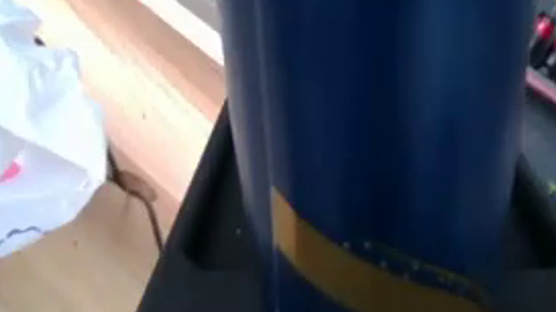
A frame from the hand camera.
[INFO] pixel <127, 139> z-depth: 64.8 cm
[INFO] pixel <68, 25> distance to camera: 66.3 cm
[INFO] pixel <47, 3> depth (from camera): 67.3 cm
